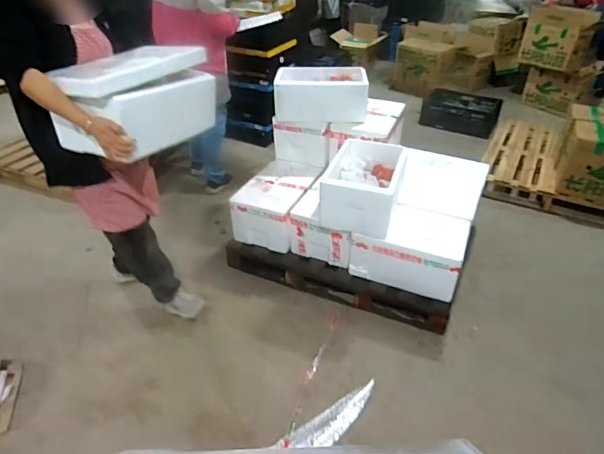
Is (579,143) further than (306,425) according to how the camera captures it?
Yes

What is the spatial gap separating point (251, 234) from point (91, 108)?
95.1cm

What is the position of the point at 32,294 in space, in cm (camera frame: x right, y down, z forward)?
(-126.6, 31.6, 200.8)

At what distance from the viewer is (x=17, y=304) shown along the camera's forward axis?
1.952 meters

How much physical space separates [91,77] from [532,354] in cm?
179.8

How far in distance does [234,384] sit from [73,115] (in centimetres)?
110.2

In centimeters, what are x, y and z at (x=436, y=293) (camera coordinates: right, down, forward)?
(56.2, 27.7, 173.3)

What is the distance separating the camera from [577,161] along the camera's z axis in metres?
2.148

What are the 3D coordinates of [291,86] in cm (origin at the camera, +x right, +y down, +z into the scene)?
(-4.9, -67.3, 202.4)

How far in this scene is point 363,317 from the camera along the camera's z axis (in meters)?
1.886

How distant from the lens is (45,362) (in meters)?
1.730

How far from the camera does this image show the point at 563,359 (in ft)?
5.057

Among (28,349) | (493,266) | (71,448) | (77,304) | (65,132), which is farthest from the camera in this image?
(493,266)

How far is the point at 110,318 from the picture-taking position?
192.0 centimetres

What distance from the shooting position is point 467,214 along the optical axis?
1.847m

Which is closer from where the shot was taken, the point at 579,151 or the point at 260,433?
the point at 260,433

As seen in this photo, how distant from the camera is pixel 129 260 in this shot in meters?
1.742

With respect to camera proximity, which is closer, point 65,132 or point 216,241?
point 65,132

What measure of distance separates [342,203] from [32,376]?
4.649 feet

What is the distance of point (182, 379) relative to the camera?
5.556 ft

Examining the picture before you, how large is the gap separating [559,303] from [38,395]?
2.127 m

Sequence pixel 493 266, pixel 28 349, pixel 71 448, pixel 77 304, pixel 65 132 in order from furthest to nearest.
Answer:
1. pixel 493 266
2. pixel 77 304
3. pixel 28 349
4. pixel 71 448
5. pixel 65 132

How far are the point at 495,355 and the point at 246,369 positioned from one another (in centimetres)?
99.9
